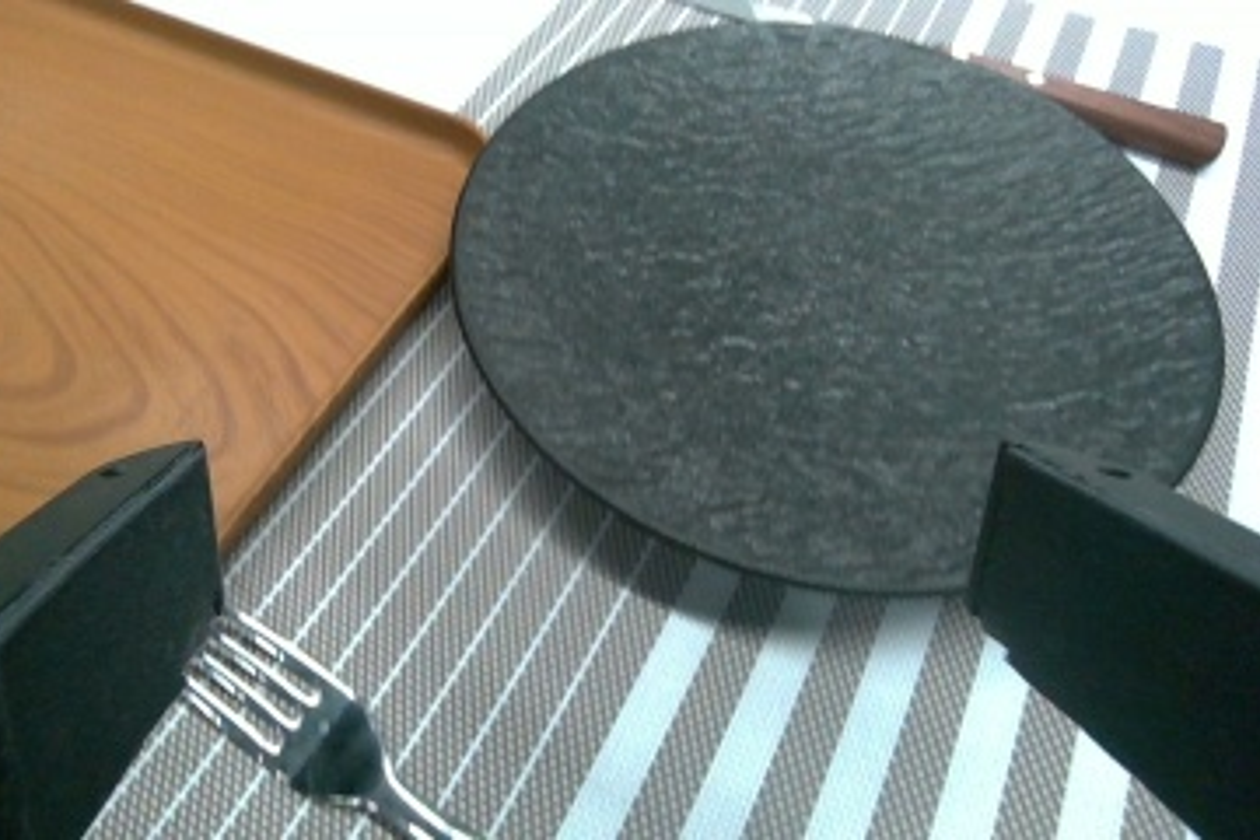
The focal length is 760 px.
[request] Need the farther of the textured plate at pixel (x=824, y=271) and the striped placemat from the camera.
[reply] the textured plate
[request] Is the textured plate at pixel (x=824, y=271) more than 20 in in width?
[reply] no
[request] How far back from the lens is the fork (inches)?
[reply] about 7.0 in
